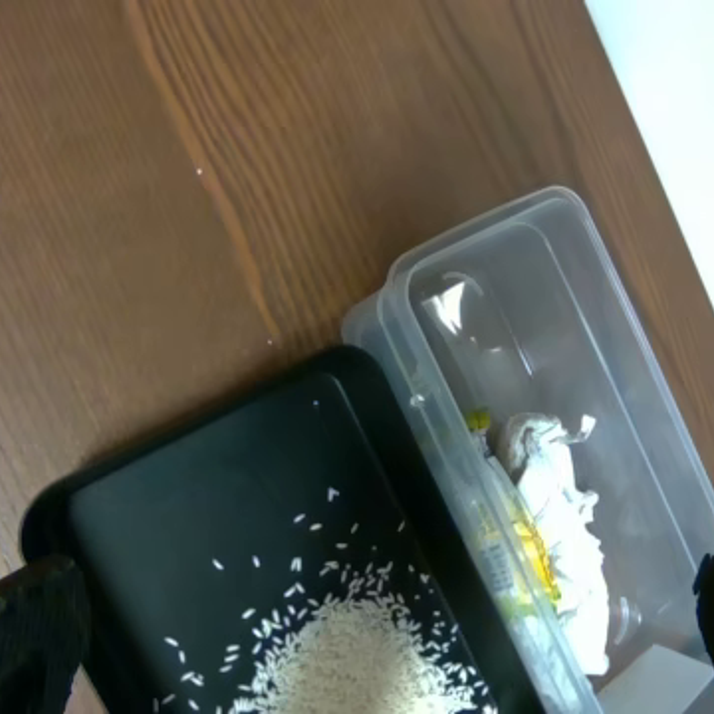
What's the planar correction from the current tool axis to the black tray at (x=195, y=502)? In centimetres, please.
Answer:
left 10.0 cm and down 14.4 cm
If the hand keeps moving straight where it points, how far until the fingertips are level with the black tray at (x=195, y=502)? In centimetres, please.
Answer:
19.8 cm
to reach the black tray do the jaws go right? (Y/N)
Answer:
N
